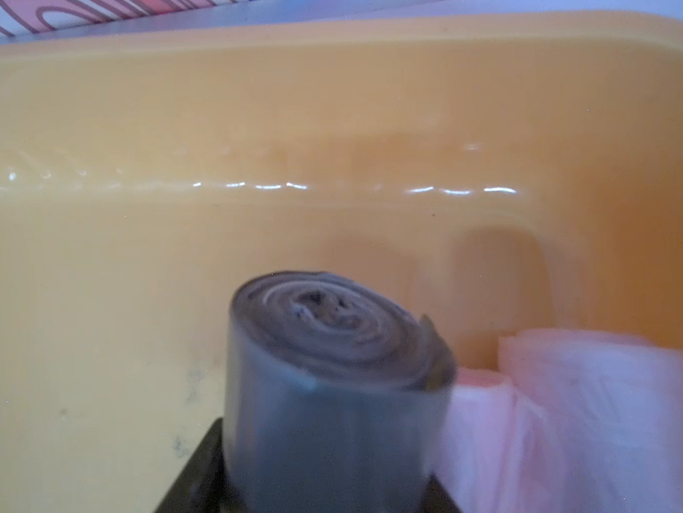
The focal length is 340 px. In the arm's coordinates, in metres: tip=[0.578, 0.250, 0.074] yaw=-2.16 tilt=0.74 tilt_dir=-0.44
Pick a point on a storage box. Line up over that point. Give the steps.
Storage box: at (97, 97)
Where the gripper would land: (321, 405)
Offset right in the image ≈ -0.078 m
Offset up in the image ≈ 0.106 m
Image right, in the arm's axes = (cos(yaw), sin(yaw)) = (cos(-2.16), sin(-2.16)) = (-0.556, -0.831)
Image up, in the arm's axes = (-sin(yaw), cos(yaw)) = (0.831, -0.556)
Move = offset right * image right + offset up * image up = -0.078 * (-0.556, -0.831) + 0.106 * (0.831, -0.556) = (0.131, 0.006) m
Target = tip + move = (0.578, 0.250) + (0.131, 0.006) = (0.709, 0.256) m
Distance to move = sqrt(0.131^2 + 0.006^2) = 0.131 m
Already lined up (within 0.02 m)? 0.131 >= 0.02, so no
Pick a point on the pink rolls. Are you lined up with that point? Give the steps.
Pink rolls: at (581, 413)
Where the gripper would land: (321, 405)
Offset right in the image ≈ 0.078 m
Offset up in the image ≈ 0.007 m (measured parallel to the ground, though from here the point appears below the landing spot)
Image right, in the arm's axes = (cos(yaw), sin(yaw)) = (cos(-2.16), sin(-2.16)) = (-0.556, -0.831)
Image up, in the arm's axes = (-sin(yaw), cos(yaw)) = (0.831, -0.556)
Move = offset right * image right + offset up * image up = 0.078 * (-0.556, -0.831) + 0.007 * (0.831, -0.556) = (-0.038, -0.069) m
Target = tip + move = (0.578, 0.250) + (-0.038, -0.069) = (0.540, 0.181) m
Distance to move = sqrt((-0.038)^2 + (-0.069)^2) = 0.079 m
Lined up (within 0.02 m)? 0.079 >= 0.02, so no
